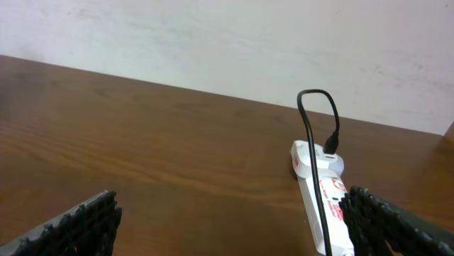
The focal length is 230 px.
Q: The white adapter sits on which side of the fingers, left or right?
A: right
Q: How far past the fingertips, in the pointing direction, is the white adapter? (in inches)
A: 8.2 inches
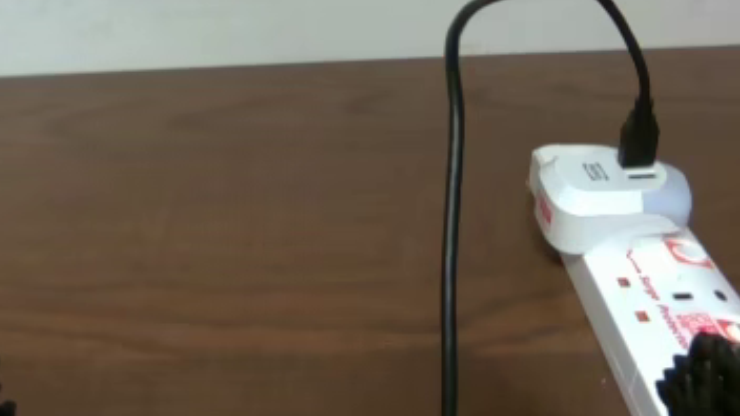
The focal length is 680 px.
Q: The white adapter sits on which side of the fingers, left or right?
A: right
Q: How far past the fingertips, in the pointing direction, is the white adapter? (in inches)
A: 7.1 inches
